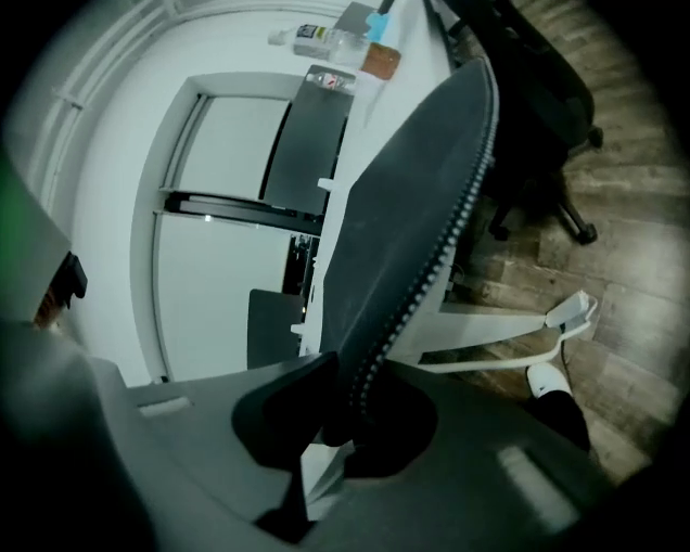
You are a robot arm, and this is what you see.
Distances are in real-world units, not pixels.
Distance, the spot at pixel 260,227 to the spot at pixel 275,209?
Roughly 12.3 cm in a straight line.

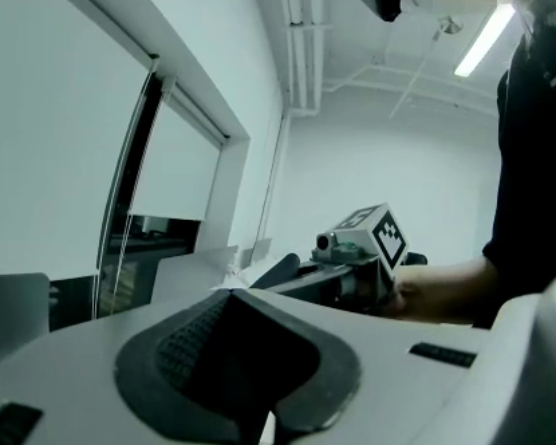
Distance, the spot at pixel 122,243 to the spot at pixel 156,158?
Roughly 36.6 cm in a straight line.

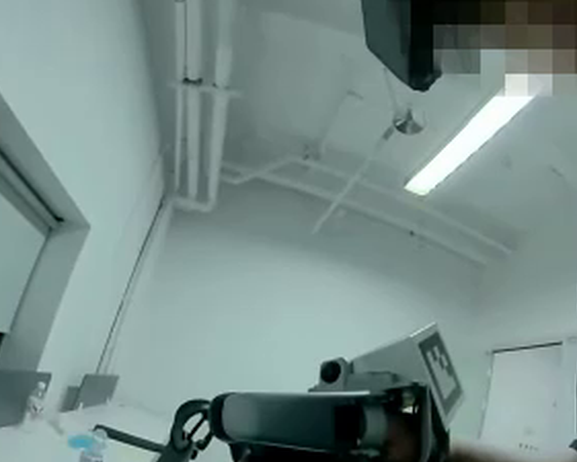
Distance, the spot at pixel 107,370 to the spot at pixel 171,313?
Roughly 66.5 cm in a straight line.

